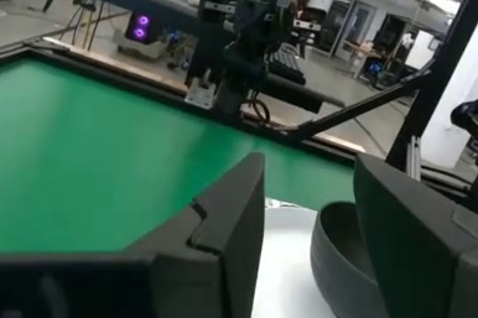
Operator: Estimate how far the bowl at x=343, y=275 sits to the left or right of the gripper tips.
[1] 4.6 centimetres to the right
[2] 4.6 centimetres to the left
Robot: [1]
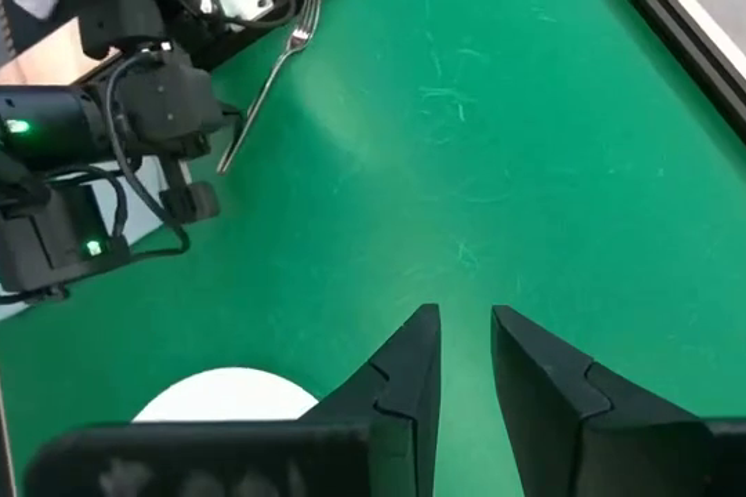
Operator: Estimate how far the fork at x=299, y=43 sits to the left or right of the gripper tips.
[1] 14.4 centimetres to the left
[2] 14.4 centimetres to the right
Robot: [1]
